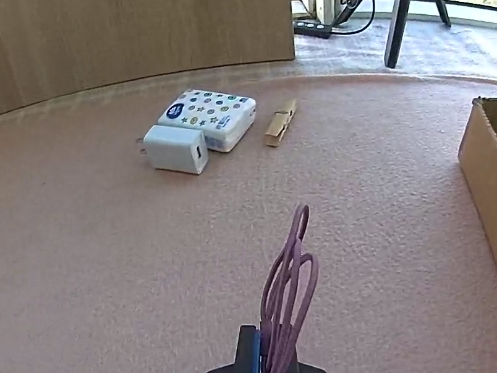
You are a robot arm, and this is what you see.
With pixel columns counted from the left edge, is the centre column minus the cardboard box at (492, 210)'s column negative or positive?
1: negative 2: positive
1: negative
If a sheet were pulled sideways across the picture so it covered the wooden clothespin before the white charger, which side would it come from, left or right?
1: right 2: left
1: right
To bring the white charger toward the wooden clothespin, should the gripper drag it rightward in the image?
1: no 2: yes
2: yes
